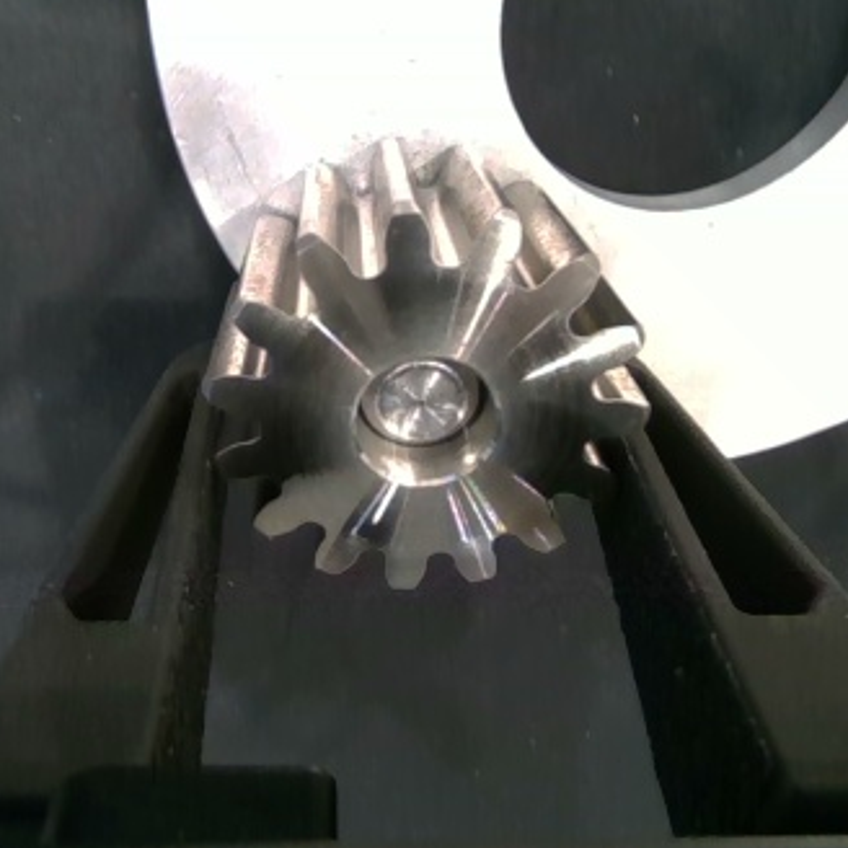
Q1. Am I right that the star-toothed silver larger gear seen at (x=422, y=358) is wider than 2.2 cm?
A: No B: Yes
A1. B: Yes

